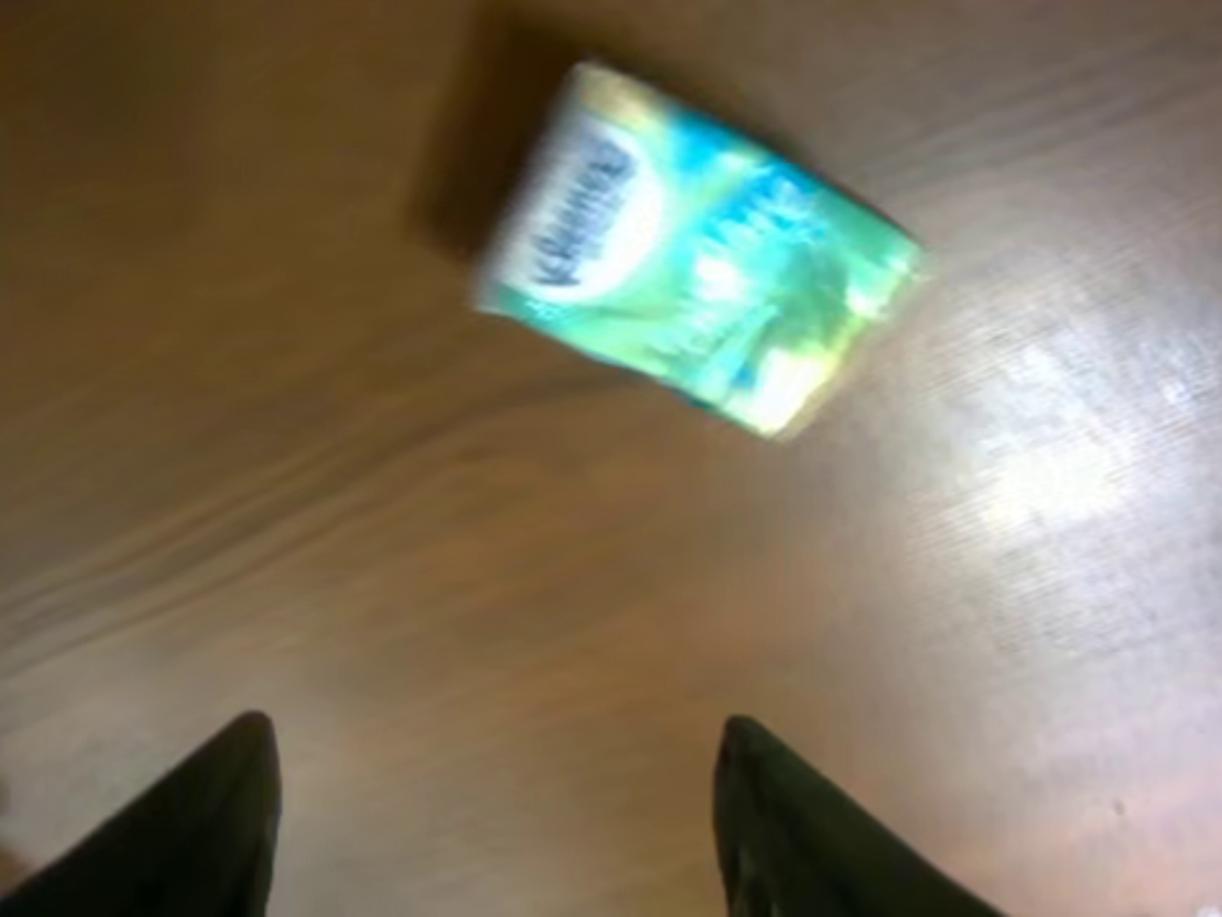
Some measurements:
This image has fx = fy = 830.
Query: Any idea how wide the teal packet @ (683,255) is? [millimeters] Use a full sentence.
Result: To fit around the teal packet @ (683,255), the fingers should spread 50 millimeters.
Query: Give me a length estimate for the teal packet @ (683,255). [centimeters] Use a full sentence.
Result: The longest measurement of the teal packet @ (683,255) is around 7.9 centimeters.
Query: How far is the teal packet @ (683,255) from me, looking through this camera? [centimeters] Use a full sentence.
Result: Looking through the camera, the teal packet @ (683,255) is about 16.3 centimeters away.
